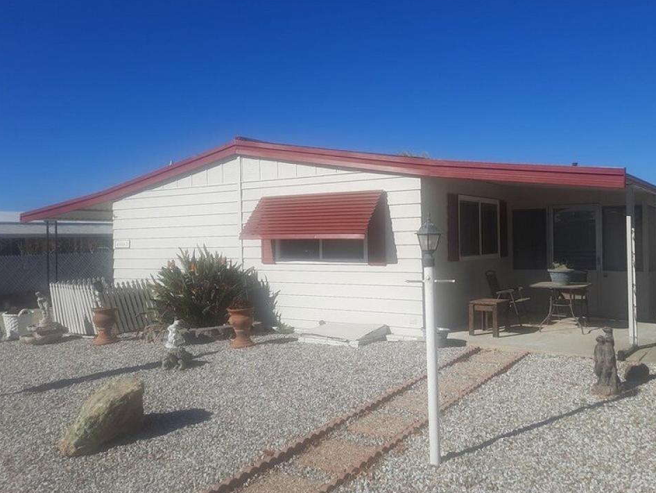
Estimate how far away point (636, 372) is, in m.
6.008
